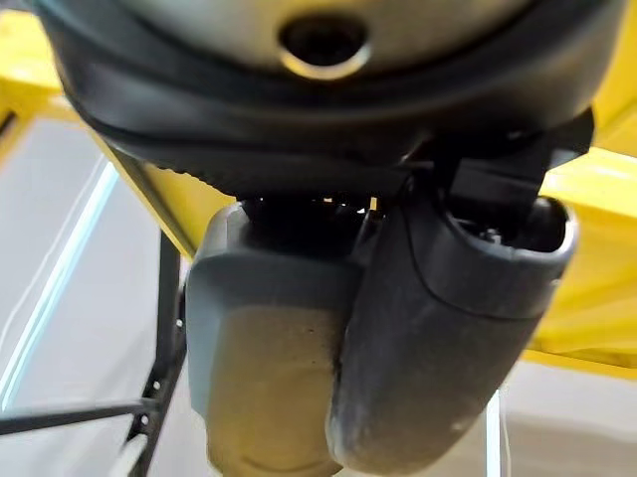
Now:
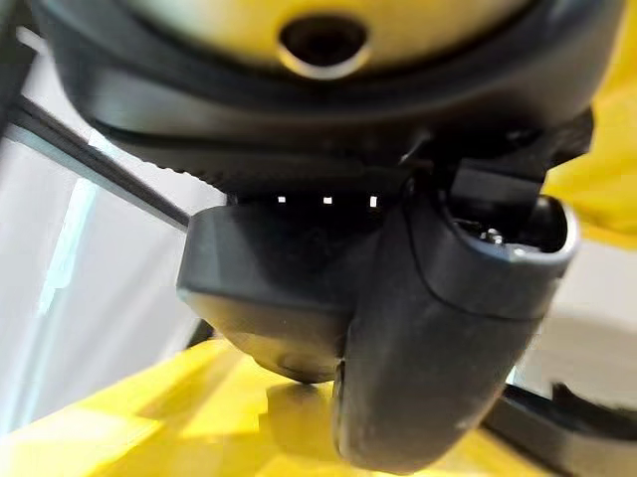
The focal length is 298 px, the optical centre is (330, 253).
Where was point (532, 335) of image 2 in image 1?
on the gripper
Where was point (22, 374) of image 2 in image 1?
out of view
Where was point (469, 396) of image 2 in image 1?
on the gripper
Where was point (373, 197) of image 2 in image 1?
on the gripper
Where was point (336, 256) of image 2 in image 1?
moved
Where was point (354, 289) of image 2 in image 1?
moved
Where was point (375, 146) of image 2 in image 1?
on the gripper
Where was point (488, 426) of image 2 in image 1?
out of view
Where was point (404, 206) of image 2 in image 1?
on the gripper
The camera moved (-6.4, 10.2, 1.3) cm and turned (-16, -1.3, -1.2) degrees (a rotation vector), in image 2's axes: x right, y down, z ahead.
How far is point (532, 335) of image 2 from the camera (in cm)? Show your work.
Match in image 1: it moves with the camera, so can't triangulate
Depth by eye ~ 6.7 cm
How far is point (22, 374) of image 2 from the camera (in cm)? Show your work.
Match in image 1: out of view, so can't triangulate
Depth by eye ~ 75.5 cm
